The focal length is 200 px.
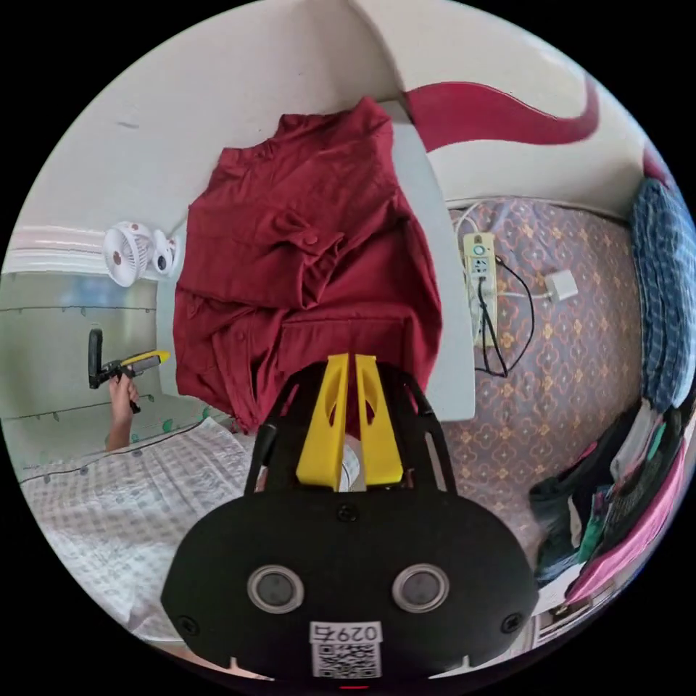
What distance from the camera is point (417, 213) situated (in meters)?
0.239

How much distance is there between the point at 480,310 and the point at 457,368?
0.886 ft

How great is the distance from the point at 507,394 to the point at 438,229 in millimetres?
438

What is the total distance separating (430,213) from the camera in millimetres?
232

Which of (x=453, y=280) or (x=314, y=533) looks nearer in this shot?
(x=314, y=533)

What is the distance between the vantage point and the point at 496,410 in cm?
43.6

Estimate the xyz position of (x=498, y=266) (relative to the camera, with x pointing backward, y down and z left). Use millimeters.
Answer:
(-394, -215, -377)

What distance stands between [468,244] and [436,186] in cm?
24.4

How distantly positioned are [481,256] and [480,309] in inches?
5.20

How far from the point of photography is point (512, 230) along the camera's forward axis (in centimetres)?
35.7

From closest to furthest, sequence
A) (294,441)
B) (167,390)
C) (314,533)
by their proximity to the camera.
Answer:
(314,533), (294,441), (167,390)

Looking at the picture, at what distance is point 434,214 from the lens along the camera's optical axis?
230 mm

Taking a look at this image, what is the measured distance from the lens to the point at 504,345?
407mm

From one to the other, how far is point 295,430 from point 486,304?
497mm

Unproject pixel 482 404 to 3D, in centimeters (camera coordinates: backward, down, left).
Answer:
(-45.2, 13.7, -35.5)

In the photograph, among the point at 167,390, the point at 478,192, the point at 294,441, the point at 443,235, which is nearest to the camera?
the point at 294,441

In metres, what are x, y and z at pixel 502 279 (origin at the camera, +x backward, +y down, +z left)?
(-0.394, -0.181, -0.382)

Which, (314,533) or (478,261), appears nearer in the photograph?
(314,533)

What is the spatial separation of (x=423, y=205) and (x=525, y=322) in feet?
1.242

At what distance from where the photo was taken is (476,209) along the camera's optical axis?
39.7 cm

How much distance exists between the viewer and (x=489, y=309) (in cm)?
39.9

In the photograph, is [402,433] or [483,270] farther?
[483,270]

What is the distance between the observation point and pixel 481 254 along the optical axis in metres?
0.390
